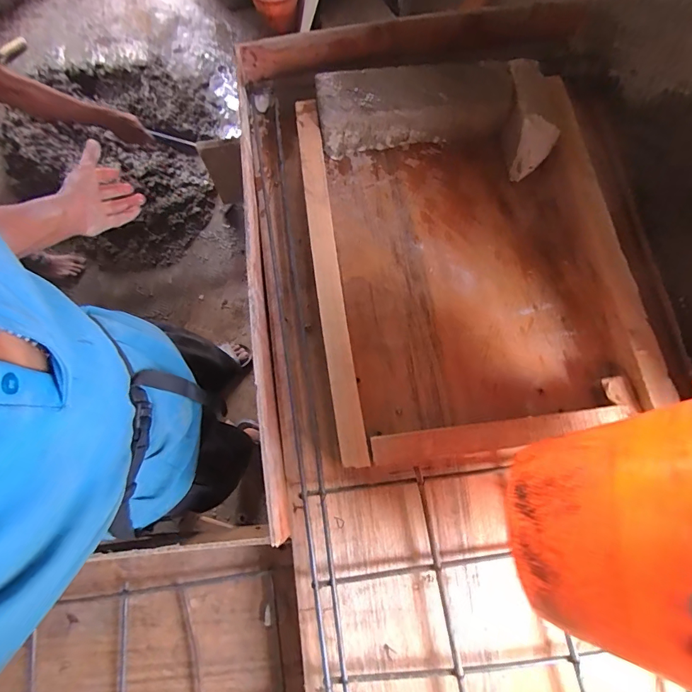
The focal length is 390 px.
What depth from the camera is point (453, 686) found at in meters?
0.462

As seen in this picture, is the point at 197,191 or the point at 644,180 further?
the point at 197,191

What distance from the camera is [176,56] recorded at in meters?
2.058

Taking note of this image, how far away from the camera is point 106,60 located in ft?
6.536

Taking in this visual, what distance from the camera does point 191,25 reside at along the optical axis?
85.38 inches

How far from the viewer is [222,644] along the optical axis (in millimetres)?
546

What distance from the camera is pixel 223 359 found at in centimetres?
87.4

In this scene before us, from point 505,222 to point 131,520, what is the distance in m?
0.671

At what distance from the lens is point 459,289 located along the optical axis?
0.589m

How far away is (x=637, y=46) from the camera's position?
604mm

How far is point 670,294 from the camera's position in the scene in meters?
0.574

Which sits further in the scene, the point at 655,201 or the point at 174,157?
the point at 174,157

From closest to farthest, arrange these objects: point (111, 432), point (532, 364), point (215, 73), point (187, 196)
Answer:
point (111, 432), point (532, 364), point (187, 196), point (215, 73)

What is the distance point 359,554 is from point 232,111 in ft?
6.708

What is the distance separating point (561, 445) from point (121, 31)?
2858 mm

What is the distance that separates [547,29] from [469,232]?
0.481 metres

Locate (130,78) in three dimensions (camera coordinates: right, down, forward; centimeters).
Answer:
(-104.1, -129.1, 188.5)

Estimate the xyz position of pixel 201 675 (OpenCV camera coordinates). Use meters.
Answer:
(-0.197, 0.450, 0.534)

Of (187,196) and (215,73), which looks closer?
(187,196)

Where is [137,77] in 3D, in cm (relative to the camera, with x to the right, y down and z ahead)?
(-100.7, -129.7, 189.0)

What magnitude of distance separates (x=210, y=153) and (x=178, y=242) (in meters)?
1.011

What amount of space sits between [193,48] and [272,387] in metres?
2.360

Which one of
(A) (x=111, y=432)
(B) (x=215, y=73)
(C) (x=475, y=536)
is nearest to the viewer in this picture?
(A) (x=111, y=432)
